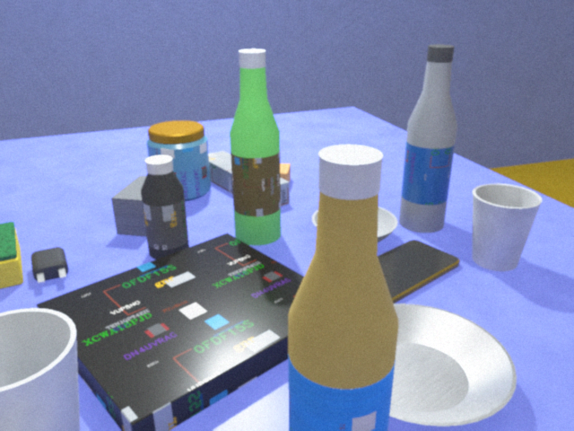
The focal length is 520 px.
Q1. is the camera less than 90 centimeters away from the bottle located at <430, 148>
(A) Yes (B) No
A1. A

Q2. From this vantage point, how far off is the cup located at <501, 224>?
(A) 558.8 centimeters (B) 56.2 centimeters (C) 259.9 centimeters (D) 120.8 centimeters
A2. B

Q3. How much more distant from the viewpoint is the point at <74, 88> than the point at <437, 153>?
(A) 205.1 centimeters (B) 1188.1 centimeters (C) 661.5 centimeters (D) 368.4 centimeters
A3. A

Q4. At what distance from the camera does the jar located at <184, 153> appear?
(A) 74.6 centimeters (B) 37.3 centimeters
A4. A

